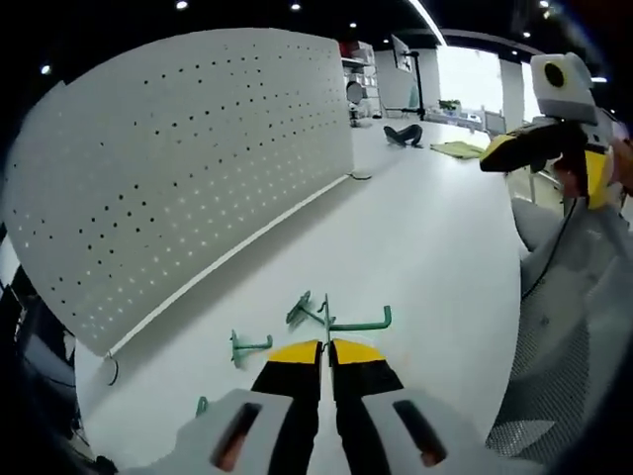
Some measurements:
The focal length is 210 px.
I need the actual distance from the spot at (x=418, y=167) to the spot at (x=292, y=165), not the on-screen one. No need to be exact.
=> 38 cm
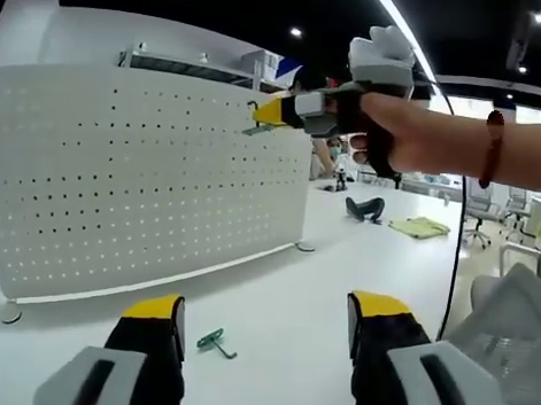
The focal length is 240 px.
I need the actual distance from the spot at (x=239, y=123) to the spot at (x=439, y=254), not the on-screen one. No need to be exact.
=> 67 cm
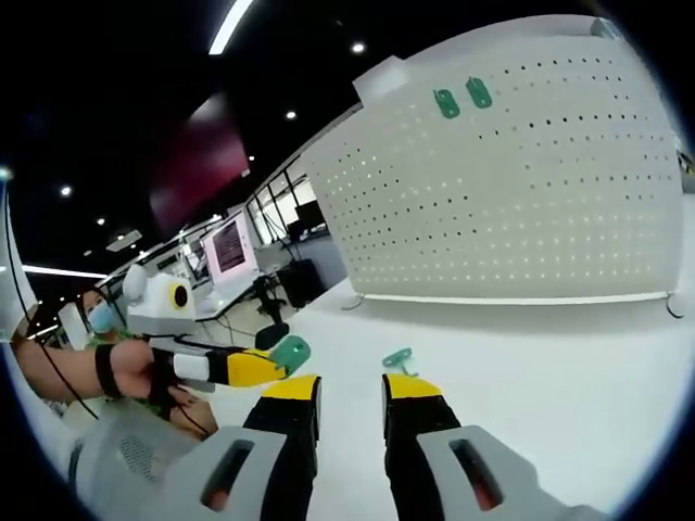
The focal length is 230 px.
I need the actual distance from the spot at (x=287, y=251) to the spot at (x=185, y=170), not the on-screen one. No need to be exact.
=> 238 cm
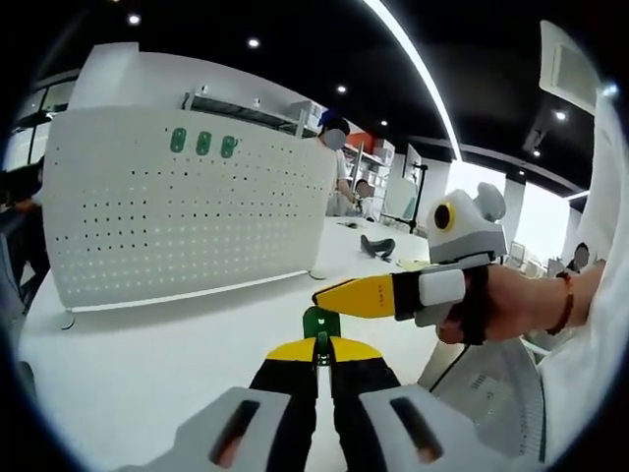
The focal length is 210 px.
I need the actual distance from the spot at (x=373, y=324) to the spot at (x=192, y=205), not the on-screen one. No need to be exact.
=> 45 cm
